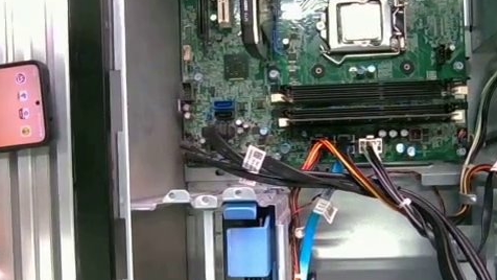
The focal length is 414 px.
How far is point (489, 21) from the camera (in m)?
0.320
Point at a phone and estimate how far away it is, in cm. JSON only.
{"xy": [3, 109], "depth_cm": 37.8}
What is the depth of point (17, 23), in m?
0.391
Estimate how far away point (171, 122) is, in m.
0.339
